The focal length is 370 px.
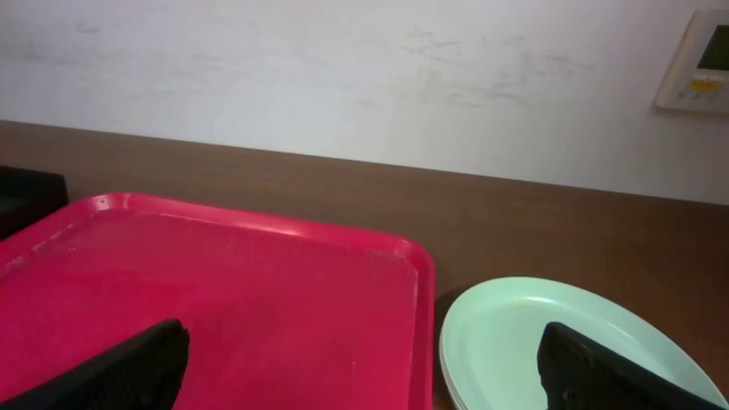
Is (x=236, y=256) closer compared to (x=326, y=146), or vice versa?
(x=236, y=256)

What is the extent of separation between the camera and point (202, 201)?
1.585 ft

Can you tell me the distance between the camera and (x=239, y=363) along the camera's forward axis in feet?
0.91

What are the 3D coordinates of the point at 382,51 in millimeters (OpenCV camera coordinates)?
(31, -224, 543)

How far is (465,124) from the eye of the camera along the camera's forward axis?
0.58m

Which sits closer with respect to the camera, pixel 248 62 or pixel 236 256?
pixel 236 256

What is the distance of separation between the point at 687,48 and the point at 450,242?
0.41 metres

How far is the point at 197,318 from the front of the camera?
31.2 cm

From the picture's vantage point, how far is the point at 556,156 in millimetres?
584

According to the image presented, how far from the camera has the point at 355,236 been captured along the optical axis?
41.5 cm

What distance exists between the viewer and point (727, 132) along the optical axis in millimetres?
532

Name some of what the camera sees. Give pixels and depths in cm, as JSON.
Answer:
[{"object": "pale wall panel", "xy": [696, 63], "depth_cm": 48.6}]

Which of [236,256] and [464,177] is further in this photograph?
[464,177]

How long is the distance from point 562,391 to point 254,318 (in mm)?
277

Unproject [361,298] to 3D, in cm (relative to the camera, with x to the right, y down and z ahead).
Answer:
(0.0, 9.0, 34.8)

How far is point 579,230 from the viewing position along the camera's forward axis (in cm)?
48.6

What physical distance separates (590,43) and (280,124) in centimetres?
47.3

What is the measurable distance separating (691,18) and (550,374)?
0.61 meters
